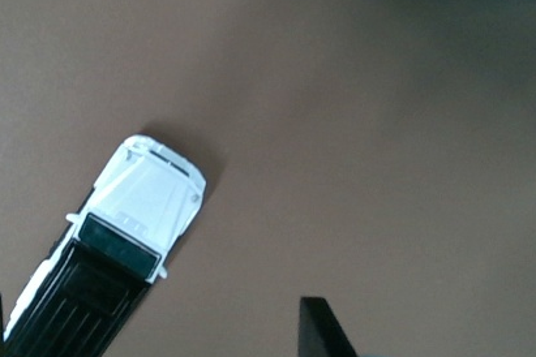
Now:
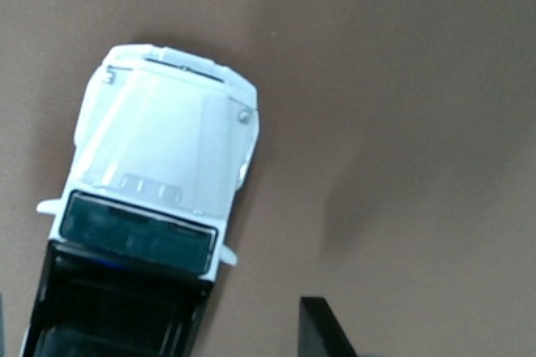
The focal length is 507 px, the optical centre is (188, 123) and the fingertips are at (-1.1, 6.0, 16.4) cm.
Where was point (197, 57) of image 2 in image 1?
[178, 156]
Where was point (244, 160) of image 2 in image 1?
[187, 221]
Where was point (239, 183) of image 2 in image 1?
[181, 232]
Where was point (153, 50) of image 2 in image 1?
[155, 144]
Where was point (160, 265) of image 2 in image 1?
[127, 267]
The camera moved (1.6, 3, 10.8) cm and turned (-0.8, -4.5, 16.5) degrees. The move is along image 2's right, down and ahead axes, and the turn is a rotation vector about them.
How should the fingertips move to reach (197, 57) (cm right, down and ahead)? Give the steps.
Match in image 1: (178, 156)
Lens distortion: small
With the camera's turn undone = (178, 156) rotated by (0.8, 4.5, -16.5) degrees = (226, 145)
Disparity in y = 145 - 57 = 88 px
Pixels from centre = 145 - 123 = 22 px
Depth = (focal length * move down - pixels from centre * move ahead) / disparity = (507 * 3 - 22 * 10.8) / 88 = (1521 - 237.6) / 88 = 1283.4 / 88 = 14.6 cm
Right of the camera = (x - centre x) * depth / focal length = (197 - 188) * 14.6 / 507 = 0.3 cm
Down from the camera = (y - centre y) * depth / focal length = (57 - 123) * 14.6 / 507 = -1.9 cm
Offset = (right, down, depth) - fingertips = (0.3, -1.9, 14.6) - (-1.1, 6.0, 16.4) = (1.4, -7.9, -1.8) cm
Between the fingers? no
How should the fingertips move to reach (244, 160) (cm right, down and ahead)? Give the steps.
Match in image 1: (187, 221)
Lens distortion: small
With the camera's turn undone = (187, 221) rotated by (0.8, 4.5, -16.5) degrees = (253, 205)
Disparity in y = 205 - 160 = 45 px
Pixels from centre = 205 - 123 = 82 px
Depth = (focal length * move down - pixels from centre * move ahead) / disparity = (507 * 3 - 82 * 10.8) / 45 = (1521 - 885.6) / 45 = 635.4 / 45 = 14.1 cm
Right of the camera = (x - centre x) * depth / focal length = (244 - 188) * 14.1 / 507 = 1.6 cm
Down from the camera = (y - centre y) * depth / focal length = (160 - 123) * 14.1 / 507 = 1.0 cm
Offset = (right, down, depth) - fingertips = (1.6, 1.0, 14.1) - (-1.1, 6.0, 16.4) = (2.7, -5.0, -2.3) cm
Between the fingers? no
